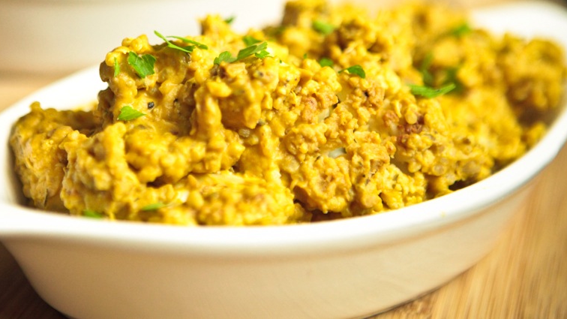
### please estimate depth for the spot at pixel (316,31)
33.8 centimetres

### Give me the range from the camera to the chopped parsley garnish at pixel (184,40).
30.5 centimetres

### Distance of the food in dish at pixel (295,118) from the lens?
29.7 centimetres

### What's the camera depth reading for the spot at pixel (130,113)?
29.5 centimetres

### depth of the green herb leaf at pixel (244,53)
30.3 centimetres

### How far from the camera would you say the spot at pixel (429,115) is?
31.1 centimetres

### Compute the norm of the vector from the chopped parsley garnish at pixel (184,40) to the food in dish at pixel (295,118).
3.6 centimetres

